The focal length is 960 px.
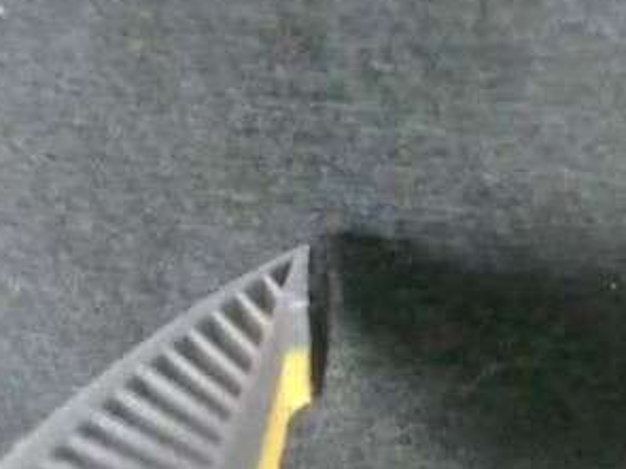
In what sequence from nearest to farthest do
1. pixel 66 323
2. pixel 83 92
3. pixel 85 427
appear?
pixel 85 427
pixel 83 92
pixel 66 323

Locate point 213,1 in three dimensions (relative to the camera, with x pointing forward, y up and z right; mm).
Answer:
(147, 36, -15)

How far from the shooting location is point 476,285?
15.9 cm

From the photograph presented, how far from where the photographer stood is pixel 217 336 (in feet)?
0.387

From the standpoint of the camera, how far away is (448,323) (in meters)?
0.162

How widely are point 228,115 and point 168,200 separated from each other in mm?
25

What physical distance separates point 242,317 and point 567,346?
60mm

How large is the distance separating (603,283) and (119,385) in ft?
0.256

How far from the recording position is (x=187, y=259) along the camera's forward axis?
0.186 m

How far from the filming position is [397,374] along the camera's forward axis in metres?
0.174

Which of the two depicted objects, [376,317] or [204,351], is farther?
[376,317]

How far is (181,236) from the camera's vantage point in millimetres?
183

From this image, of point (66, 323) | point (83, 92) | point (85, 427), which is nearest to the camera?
point (85, 427)

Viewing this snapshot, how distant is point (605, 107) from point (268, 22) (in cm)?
5.2

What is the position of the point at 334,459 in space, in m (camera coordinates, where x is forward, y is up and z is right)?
(0.195, -0.043, 0.004)

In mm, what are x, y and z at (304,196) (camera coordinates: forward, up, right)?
(167, 7, -1)

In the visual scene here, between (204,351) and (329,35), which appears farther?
(329,35)

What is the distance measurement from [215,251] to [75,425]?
0.082m

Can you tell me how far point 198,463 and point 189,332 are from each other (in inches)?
0.75

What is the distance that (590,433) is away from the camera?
167 millimetres

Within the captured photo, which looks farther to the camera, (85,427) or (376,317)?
(376,317)

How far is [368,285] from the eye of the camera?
0.537ft

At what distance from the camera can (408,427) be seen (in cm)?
18.2
